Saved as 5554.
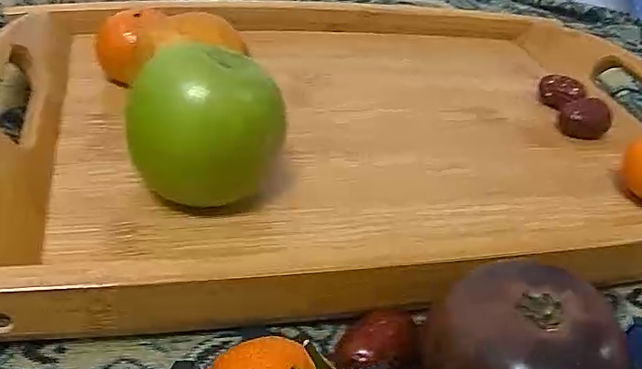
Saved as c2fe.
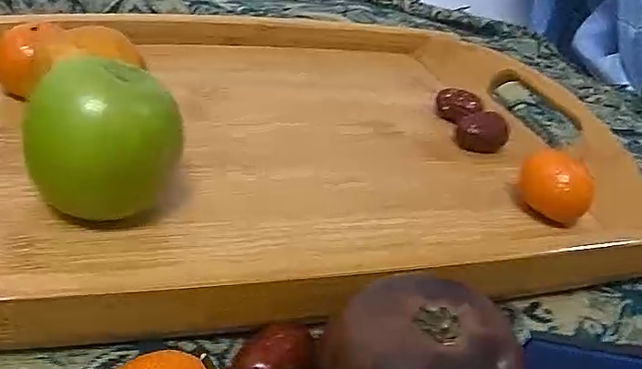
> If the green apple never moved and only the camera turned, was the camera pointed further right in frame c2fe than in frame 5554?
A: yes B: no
A
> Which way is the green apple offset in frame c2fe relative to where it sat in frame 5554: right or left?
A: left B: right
A
